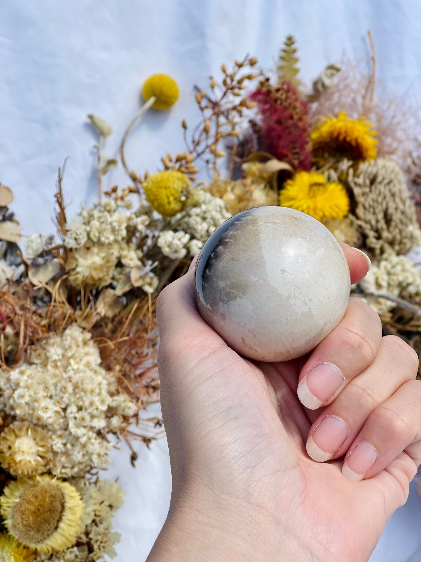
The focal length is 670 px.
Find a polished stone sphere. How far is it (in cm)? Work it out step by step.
Location: (272, 283)
Edges: (205, 245), (339, 320)
Size in the image = √((339 − 205)² + (320 − 245)²) = 154 px
True size ≈ 5.9 cm
Depth = focal length × true size ÷ size in the image = 670 × 5.9 ÷ 154 = 25.7 cm
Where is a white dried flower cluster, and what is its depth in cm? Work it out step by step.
Location: (102, 225)
Edges: (65, 234), (146, 215)
Size in the image = √((146 − 65)² + (234 − 215)²) = 83 px
True size ≈ 4.4 cm
Depth = focal length × true size ÷ size in the image = 670 × 4.4 ÷ 83 = 35.5 cm
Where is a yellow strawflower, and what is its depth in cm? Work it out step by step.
Location: (315, 196)
Edges: (283, 187), (348, 205)
Size in the image = √((348 − 283)² + (205 − 187)²) = 67 px
True size ≈ 4.1 cm
Depth = focal length × true size ÷ size in the image = 670 × 4.1 ÷ 67 = 41.0 cm
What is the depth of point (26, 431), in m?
0.311
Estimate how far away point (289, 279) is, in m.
0.248
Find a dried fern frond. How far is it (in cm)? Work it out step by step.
Location: (289, 61)
Edges: (288, 35), (296, 87)
Size in the image = √((296 − 288)² + (87 − 35)²) = 53 px
True size ≈ 3.9 cm
Depth = focal length × true size ÷ size in the image = 670 × 3.9 ÷ 53 = 49.3 cm
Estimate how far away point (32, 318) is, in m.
0.350
